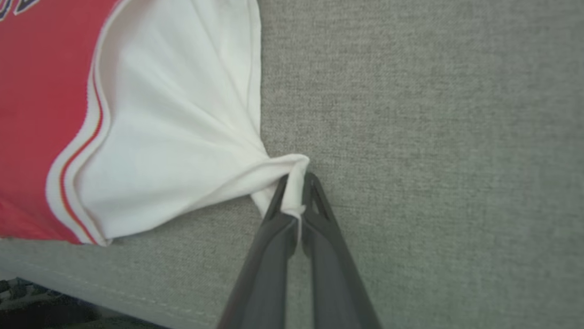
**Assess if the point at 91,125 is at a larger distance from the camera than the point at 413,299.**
yes

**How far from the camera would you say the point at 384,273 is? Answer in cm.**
roughly 11.2 centimetres

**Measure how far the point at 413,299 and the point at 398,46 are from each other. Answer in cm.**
roughly 10.7 centimetres

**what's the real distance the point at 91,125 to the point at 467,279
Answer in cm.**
roughly 19.5 centimetres

